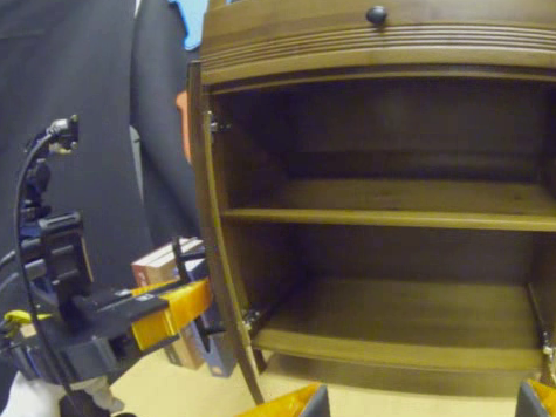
If I'm looking through this camera, how far away is the brown wooden shoe cabinet located at (397, 27)? (in millimetres)
Answer: 398
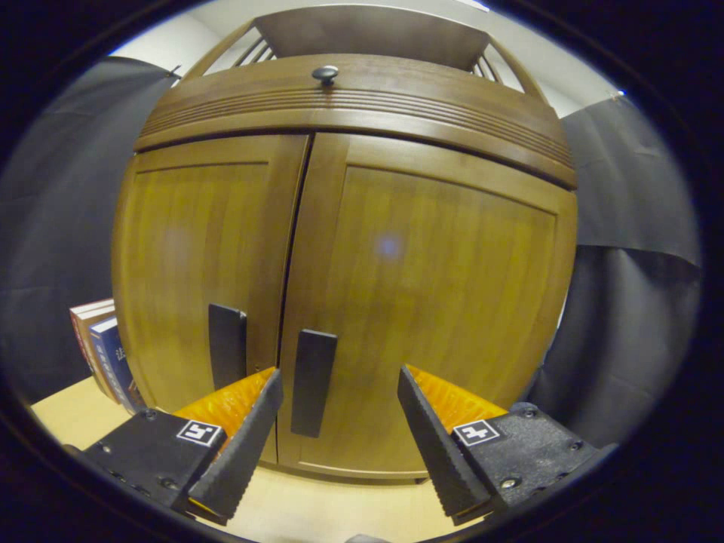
If I'm looking through this camera, how far away is pixel (522, 264)? (in millimetres)
Answer: 192
